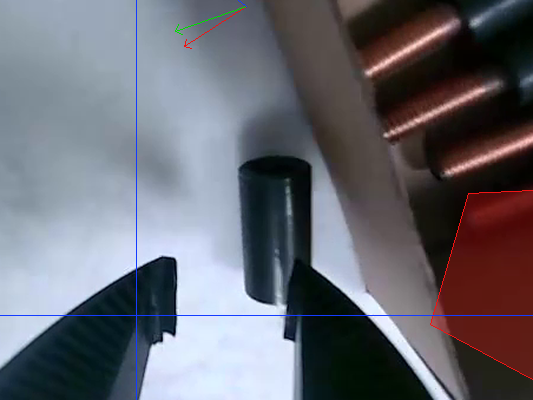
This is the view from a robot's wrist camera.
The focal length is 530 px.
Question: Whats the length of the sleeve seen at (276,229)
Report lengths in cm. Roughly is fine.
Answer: Around 4 cm, longest side.

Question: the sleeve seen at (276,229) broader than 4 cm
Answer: No

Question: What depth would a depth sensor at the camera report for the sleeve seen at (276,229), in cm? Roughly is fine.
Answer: Its depth is about 13 cm.

